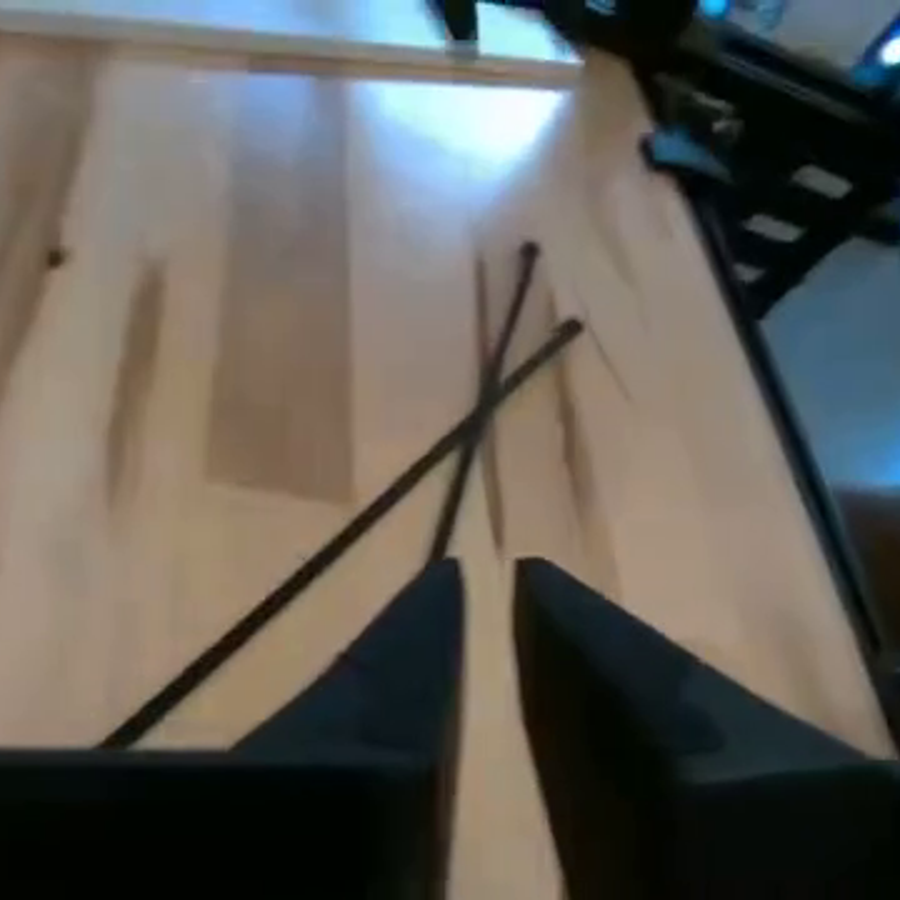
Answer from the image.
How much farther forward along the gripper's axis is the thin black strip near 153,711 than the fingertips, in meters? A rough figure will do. Approx. 0.06 m.
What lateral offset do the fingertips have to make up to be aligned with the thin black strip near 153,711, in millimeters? Left 65 mm.
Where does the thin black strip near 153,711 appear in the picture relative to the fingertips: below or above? Below.
